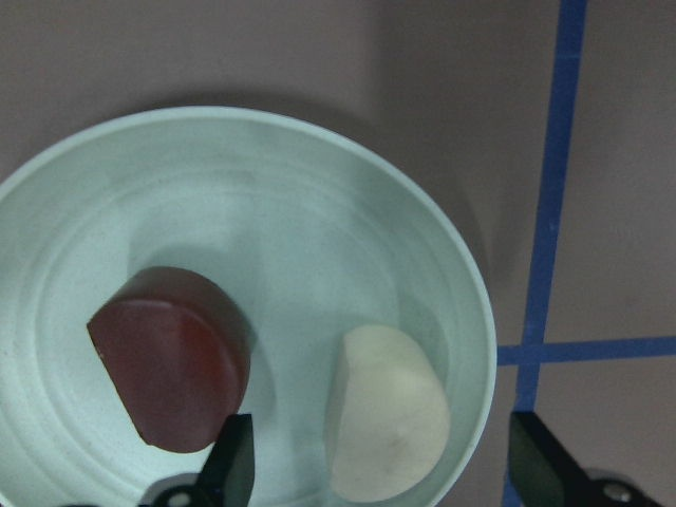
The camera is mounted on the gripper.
Operator: Is 6in more than the distance from the fingertips to the plate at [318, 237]?
Robot: yes
